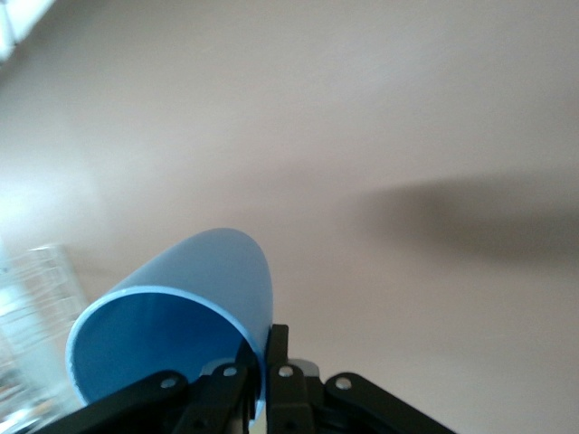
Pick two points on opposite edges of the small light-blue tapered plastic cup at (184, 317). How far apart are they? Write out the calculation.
True size: about 7.2 cm
Opposite edges: (84, 311), (272, 323)
Apparent size = sqrt((272 - 84)^2 + (323 - 311)^2) = 188 px
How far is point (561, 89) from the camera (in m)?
0.23
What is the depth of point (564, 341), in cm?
28.2
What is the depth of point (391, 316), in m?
0.37
